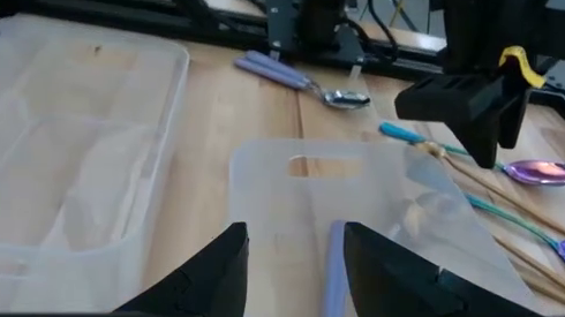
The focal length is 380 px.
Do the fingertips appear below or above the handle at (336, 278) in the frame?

In the frame, the fingertips are above the handle at (336, 278).

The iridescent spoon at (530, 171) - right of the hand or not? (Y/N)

Y

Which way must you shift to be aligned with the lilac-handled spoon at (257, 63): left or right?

To line up with the lilac-handled spoon at (257, 63), the gripper must shift left.

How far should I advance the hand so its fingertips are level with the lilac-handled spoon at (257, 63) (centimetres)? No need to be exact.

Moving straight along its axis, the tool tip reaches the level of the lilac-handled spoon at (257, 63) after 38 cm.

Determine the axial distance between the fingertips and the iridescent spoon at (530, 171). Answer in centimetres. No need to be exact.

Looking down the gripper's axis, the fingertips are behind the iridescent spoon at (530, 171) by 27 cm.

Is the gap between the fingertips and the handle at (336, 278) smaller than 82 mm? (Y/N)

N

